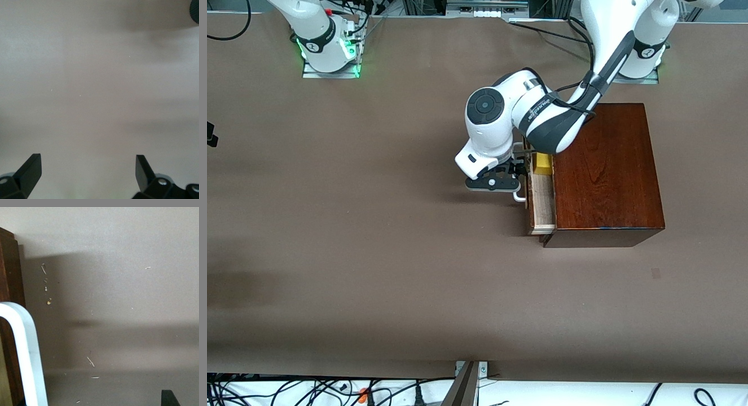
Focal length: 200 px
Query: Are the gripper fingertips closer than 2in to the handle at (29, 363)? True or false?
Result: False
